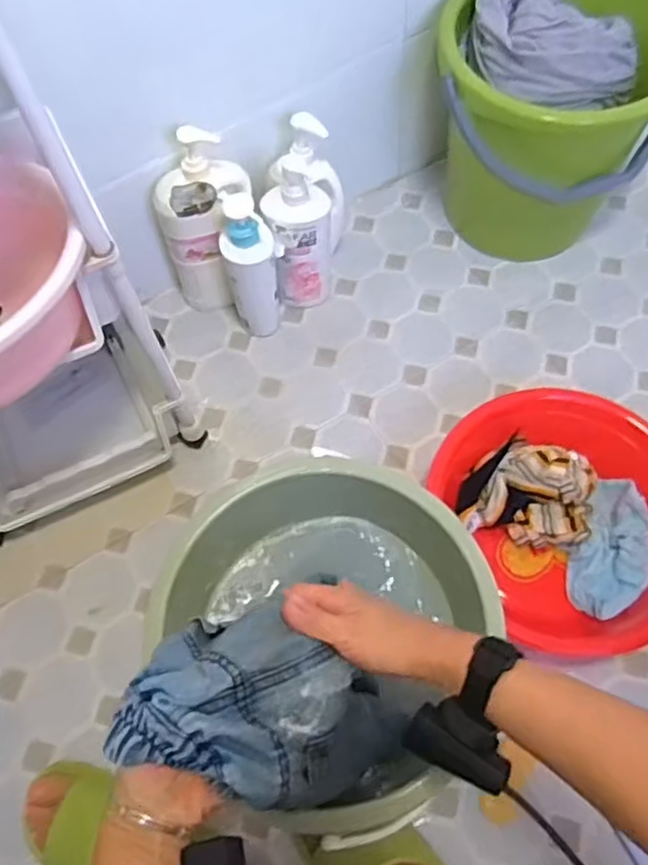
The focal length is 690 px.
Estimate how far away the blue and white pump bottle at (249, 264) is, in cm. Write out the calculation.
Opposite edges: (235, 192), (271, 335)
Actual size: about 20.8 cm
Size in pixels = sqrt((271 - 235)^2 + (335 - 192)^2) = 147 px
Depth = focal length * actual size / size in pixels = 690 * 20.8 / 147 = 97.6 cm
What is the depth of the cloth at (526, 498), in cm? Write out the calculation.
Opposite edges: (458, 493), (589, 528)
Actual size: about 17.9 cm
Size in pixels = sqrt((589 - 458)^2 + (528 - 493)^2) = 136 px
Depth = focal length * actual size / size in pixels = 690 * 17.9 / 136 = 90.8 cm
